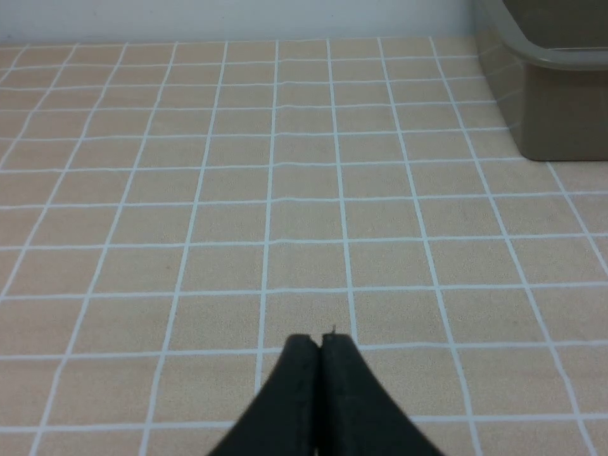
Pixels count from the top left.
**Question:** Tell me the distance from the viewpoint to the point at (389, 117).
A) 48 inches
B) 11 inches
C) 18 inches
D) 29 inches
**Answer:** C) 18 inches

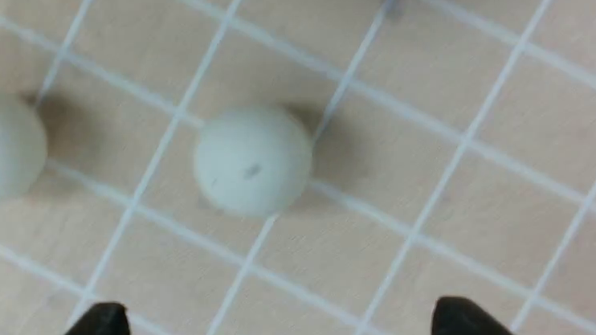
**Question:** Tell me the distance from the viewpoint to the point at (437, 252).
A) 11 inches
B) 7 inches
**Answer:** A) 11 inches

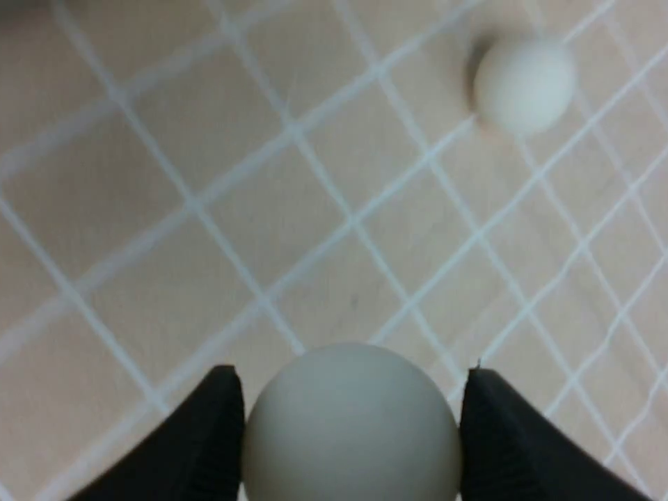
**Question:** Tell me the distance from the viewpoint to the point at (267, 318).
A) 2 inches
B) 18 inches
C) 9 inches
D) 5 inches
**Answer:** C) 9 inches

